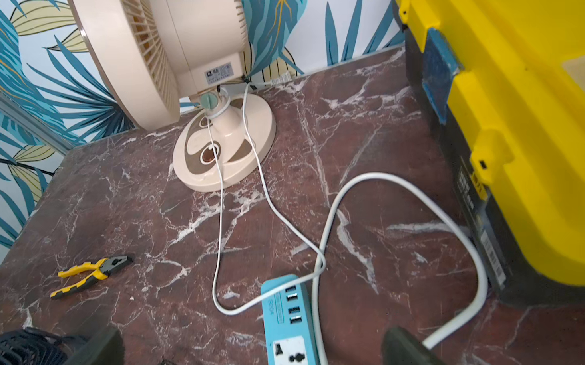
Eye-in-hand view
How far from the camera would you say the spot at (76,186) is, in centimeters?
That's 62.1 cm.
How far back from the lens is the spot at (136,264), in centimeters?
It's 42.9 cm away.
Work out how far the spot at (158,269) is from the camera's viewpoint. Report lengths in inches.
Close to 16.2 in.
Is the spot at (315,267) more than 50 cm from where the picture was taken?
no
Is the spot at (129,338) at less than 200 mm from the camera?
no
